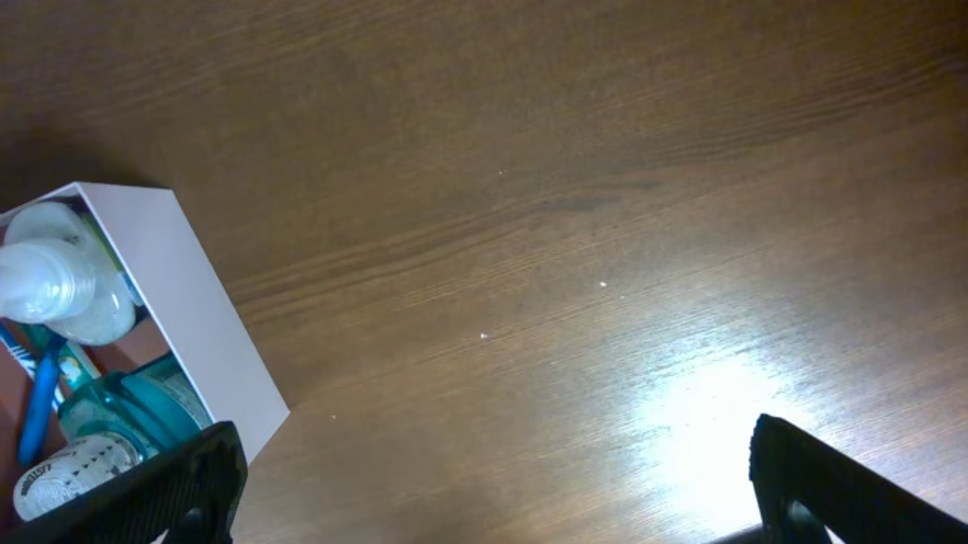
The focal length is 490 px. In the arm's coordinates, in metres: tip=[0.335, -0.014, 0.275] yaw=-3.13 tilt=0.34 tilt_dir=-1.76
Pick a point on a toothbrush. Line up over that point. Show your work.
Toothbrush: at (24, 361)
Where the gripper would land: (456, 279)
Gap right in the picture: about -0.311 m
Gap up in the picture: about -0.056 m
Picture right, in the arm's axes = (cos(yaw), sin(yaw)) = (cos(-3.13), sin(-3.13)) = (-1.000, -0.012)
Picture up, in the arm's axes = (-sin(yaw), cos(yaw)) = (0.012, -1.000)
Move = gap right * picture right + gap up * picture up = -0.311 * (-1.000, -0.012) + (-0.056) * (0.012, -1.000) = (0.310, 0.060) m
Goal = tip + move = (0.335, -0.014) + (0.310, 0.060) = (0.645, 0.046) m
Length of the move = sqrt(0.310^2 + 0.060^2) = 0.316 m
Lined up before the move (within 0.02 m)? 0.316 >= 0.02, so no
